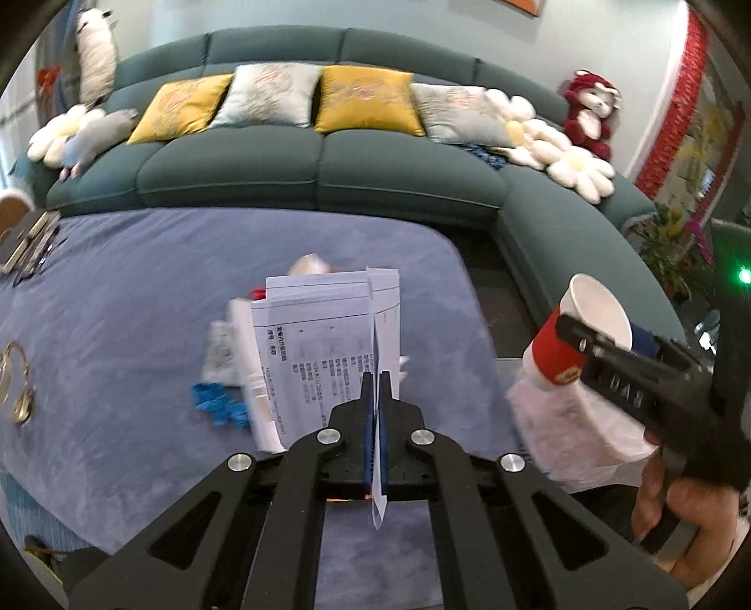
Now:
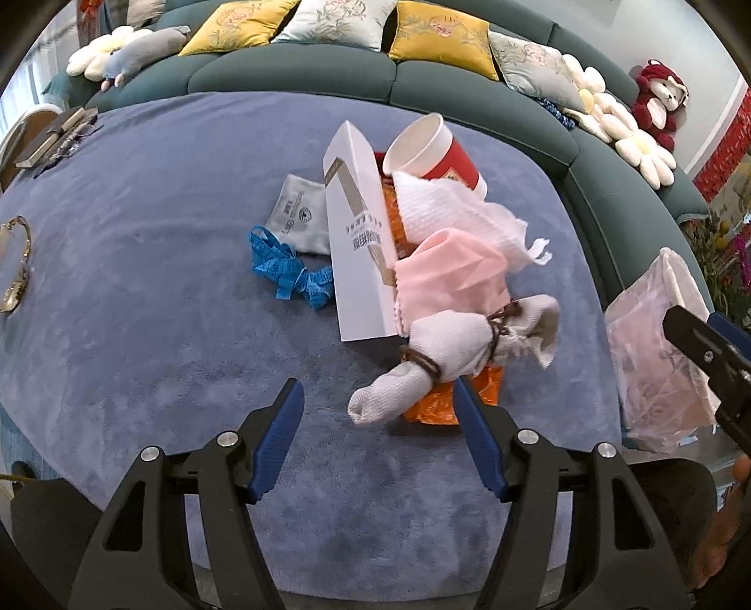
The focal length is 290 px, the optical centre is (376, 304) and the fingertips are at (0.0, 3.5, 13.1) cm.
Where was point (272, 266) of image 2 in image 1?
[208, 405]
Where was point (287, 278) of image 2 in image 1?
[220, 412]
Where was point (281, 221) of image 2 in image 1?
[212, 362]
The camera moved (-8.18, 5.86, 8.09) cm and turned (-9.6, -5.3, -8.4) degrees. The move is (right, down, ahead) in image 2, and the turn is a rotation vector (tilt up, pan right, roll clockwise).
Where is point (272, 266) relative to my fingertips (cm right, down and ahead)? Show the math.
Same point in image 1: (208, 405)
Lens distortion: too large to triangulate
Depth by eye: about 18.1 cm
Right of the camera: about -6.8 cm
Down from the camera: about -2.5 cm
Offset = (right, down, depth) - fingertips = (-6.8, -2.5, 18.1) - (0.0, 3.5, 13.1) = (-6.8, -6.0, 5.0) cm
Is that point where the fingertips would close? no
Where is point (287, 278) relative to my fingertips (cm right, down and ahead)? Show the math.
Same point in image 1: (220, 412)
Lens distortion: too large to triangulate
Depth by eye: about 19.0 cm
Right of the camera: about -6.0 cm
Down from the camera: about -1.7 cm
Offset = (right, down, depth) - fingertips = (-6.0, -1.7, 19.0) - (0.0, 3.5, 13.1) = (-6.0, -5.2, 5.9) cm
Is that point where the fingertips would close? no
